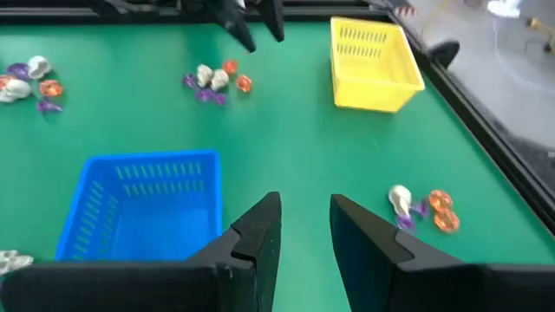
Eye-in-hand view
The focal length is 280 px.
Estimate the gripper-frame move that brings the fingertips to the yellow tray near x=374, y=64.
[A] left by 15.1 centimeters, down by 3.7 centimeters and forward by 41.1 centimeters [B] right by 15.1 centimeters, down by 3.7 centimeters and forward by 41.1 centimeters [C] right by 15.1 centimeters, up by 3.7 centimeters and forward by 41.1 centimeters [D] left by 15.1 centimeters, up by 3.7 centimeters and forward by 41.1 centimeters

[C] right by 15.1 centimeters, up by 3.7 centimeters and forward by 41.1 centimeters

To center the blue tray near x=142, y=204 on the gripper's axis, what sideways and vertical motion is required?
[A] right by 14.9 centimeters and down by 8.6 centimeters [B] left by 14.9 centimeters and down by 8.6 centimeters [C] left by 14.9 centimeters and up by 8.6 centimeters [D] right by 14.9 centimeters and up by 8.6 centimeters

[B] left by 14.9 centimeters and down by 8.6 centimeters

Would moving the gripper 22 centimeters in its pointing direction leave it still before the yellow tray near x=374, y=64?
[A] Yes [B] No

[A] Yes

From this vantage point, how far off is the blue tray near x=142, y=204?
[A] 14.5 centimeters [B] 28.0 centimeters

[B] 28.0 centimeters

